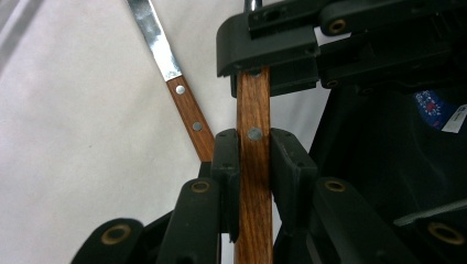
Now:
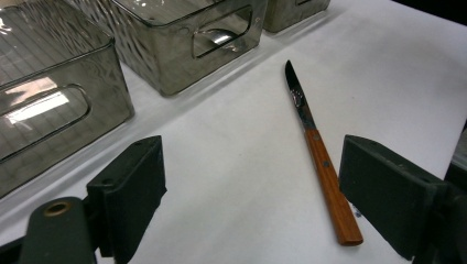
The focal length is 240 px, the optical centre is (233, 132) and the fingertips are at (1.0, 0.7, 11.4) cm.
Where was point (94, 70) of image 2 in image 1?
out of view
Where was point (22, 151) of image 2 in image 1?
out of view
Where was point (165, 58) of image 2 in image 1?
out of view
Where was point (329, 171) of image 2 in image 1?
[202, 134]
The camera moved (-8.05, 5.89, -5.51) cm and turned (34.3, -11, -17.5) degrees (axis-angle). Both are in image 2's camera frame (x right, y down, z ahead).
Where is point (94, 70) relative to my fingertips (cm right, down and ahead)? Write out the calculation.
Match in image 1: out of view, so can't triangulate
Estimated depth ~ 16.1 cm
Right of the camera = (x - centre x) * depth / focal length = (94 - 233) * 16.1 / 240 = -9.3 cm
Down from the camera = (y - centre y) * depth / focal length = (70 - 132) * 16.1 / 240 = -4.2 cm
From the fingertips = (right, down, depth) - fingertips = (-9.3, -4.2, 16.1) - (1.0, 0.7, 11.4) = (-10.3, -4.9, 4.7) cm
Between the fingers? no
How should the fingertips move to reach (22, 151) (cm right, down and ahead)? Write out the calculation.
Match in image 1: out of view, so can't triangulate
Estimated depth ~ 15.5 cm
Right of the camera ~ -13.8 cm
Down from the camera ~ 1.2 cm
From the fingertips = (right, down, depth) - fingertips = (-13.8, 1.2, 15.5) - (1.0, 0.7, 11.4) = (-14.8, 0.5, 4.1) cm
Between the fingers? no
